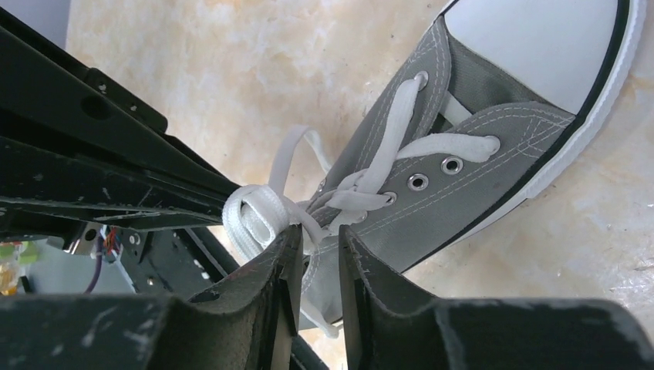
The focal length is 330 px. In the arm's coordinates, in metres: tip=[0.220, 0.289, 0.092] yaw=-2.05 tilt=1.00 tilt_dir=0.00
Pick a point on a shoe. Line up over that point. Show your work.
Shoe: at (487, 115)
Where the gripper would land: (318, 233)
Gap right in the image ≈ 0.064 m
Gap up in the image ≈ 0.050 m
Image right, in the arm's axes = (cos(yaw), sin(yaw)) = (cos(-2.05), sin(-2.05)) = (-0.461, -0.887)
Image up, in the arm's axes = (-sin(yaw), cos(yaw)) = (0.887, -0.461)
Move = gap right · image right + gap up · image up = 0.064 · (-0.461, -0.887) + 0.050 · (0.887, -0.461) = (0.015, -0.080) m
Target = tip + move = (0.220, 0.289) + (0.015, -0.080) = (0.235, 0.209) m
Distance to move = √(0.015² + (-0.080)²) = 0.081 m
Already lined up (within 0.02 m)? 0.081 ≥ 0.02, so no
